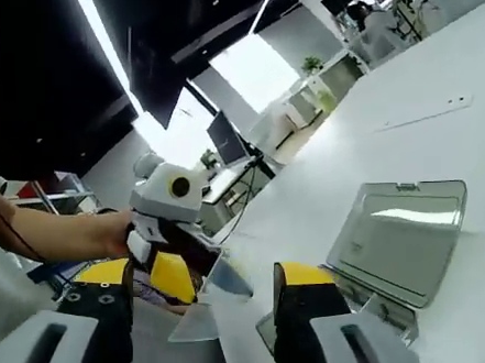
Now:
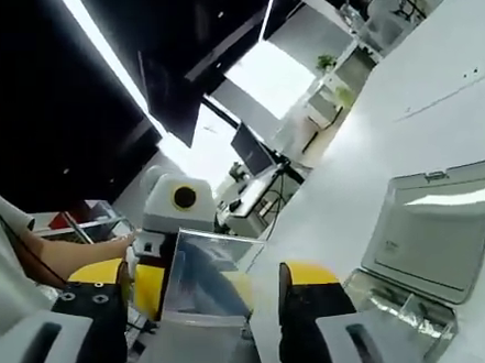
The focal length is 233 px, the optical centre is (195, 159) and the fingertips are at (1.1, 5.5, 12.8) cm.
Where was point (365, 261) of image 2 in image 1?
[330, 258]
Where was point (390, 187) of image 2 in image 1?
[361, 192]
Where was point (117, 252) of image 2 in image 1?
[92, 229]
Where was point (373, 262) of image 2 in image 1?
[338, 260]
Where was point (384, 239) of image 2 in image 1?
[350, 240]
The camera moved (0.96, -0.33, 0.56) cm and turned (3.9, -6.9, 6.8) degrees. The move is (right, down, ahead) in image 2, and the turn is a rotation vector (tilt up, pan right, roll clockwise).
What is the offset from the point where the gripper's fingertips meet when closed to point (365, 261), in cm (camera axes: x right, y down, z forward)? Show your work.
Same point in image 1: (330, 258)
Lens distortion: too large to triangulate
Depth ≈ 20.4 cm
Right of the camera ≈ 20.5 cm
Down from the camera ≈ 12.3 cm
Offset = (right, down, depth) - fingertips = (20.5, 12.3, 20.4) - (1.1, 5.5, 12.8) = (19.4, 6.8, 7.6) cm
Would closing now pinch that exact spot? no
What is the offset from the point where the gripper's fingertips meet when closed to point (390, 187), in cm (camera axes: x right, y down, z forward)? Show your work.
Same point in image 1: (361, 192)
Lens distortion: too large to triangulate
Depth ≈ 21.6 cm
Right of the camera ≈ 24.9 cm
Down from the camera ≈ 3.6 cm
Offset = (right, down, depth) - fingertips = (24.9, 3.6, 21.6) - (1.1, 5.5, 12.8) = (23.8, -1.9, 8.8) cm
Would closing now pinch that exact spot? no
